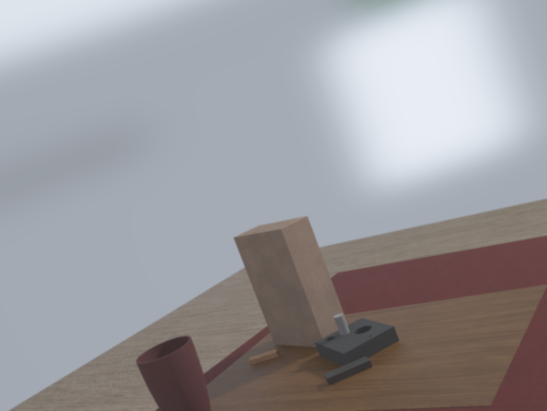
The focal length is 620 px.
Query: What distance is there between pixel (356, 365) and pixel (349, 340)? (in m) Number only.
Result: 0.070
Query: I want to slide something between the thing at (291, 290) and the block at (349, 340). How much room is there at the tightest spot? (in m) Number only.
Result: 0.017
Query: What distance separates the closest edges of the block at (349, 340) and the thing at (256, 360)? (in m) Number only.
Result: 0.096
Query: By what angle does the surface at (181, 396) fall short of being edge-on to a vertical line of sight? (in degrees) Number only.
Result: 7
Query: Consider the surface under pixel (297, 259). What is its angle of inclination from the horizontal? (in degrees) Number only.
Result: 89
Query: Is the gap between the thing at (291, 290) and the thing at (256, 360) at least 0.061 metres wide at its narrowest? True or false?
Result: False.
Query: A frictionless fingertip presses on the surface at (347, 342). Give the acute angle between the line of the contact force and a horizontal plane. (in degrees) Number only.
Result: 90
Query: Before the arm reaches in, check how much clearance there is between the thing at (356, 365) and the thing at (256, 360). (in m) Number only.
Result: 0.184
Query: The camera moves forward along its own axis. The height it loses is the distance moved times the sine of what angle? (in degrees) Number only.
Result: 6
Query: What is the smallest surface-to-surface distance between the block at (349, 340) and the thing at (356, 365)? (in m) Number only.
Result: 0.008
